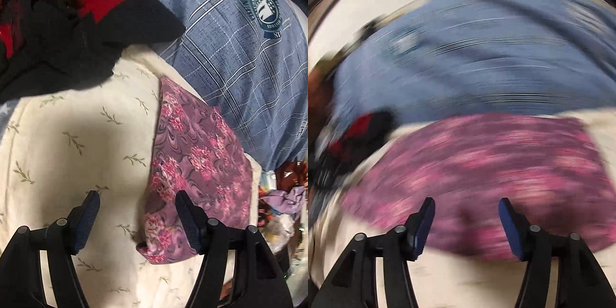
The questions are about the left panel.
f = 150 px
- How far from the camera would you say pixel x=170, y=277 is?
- 15.7 cm
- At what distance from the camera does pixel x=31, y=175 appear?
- 9.2 cm
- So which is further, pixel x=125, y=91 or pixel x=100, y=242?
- pixel x=125, y=91
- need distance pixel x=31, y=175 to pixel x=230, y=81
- 36.9 cm
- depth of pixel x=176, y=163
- 19.3 cm
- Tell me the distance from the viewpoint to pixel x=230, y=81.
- 26.2 cm
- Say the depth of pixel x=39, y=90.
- 11.0 cm
